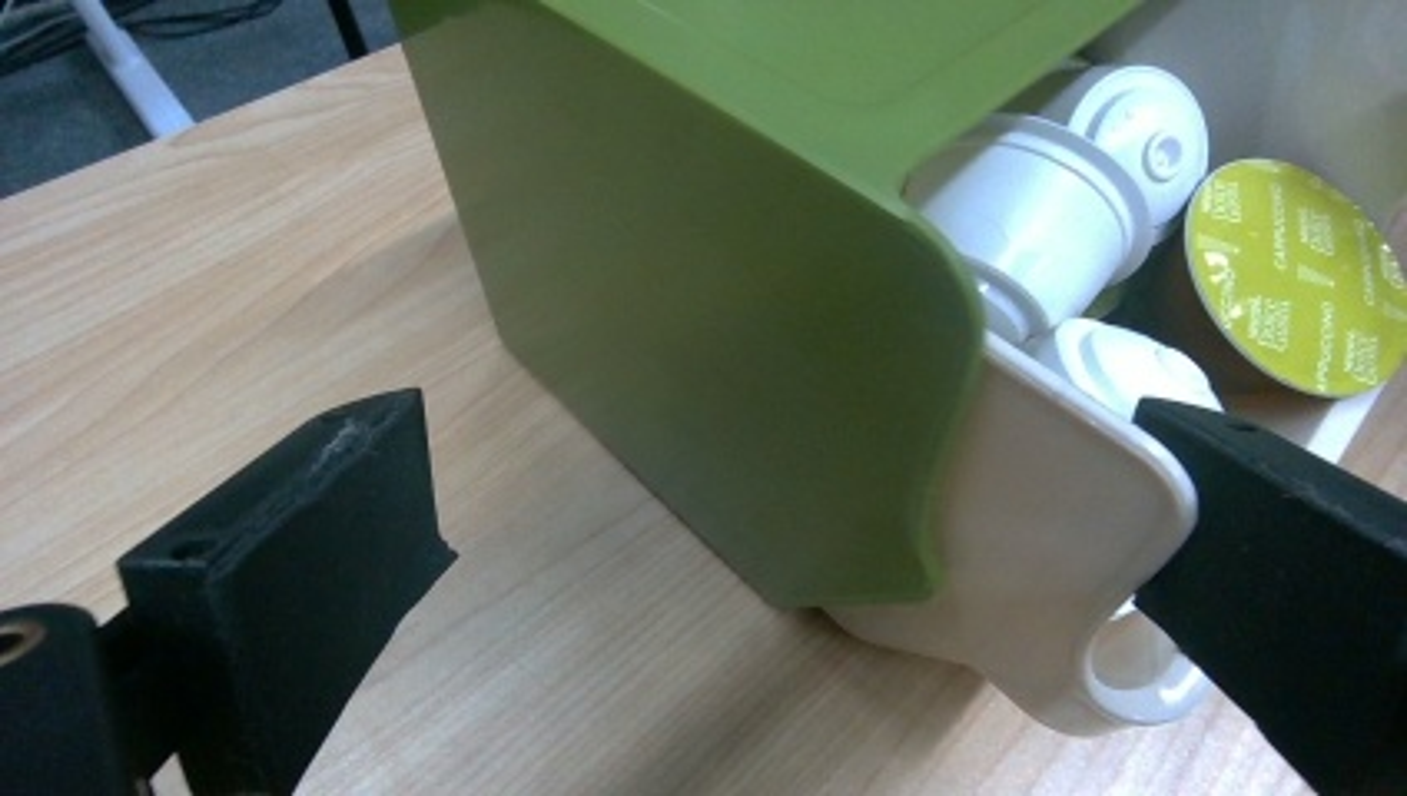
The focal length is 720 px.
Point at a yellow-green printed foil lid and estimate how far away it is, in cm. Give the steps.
Location: (1295, 273)
Opposite edges: (1202, 184), (1392, 374)
Size in the image = sqrt((1392 - 1202)**2 + (374 - 184)**2) = 269 px
Actual size ~ 5.5 cm
Depth = focal length * actual size / size in the image = 720 * 5.5 / 269 = 14.7 cm
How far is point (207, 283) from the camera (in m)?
0.245
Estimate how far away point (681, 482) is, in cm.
17.6
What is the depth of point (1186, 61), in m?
0.163
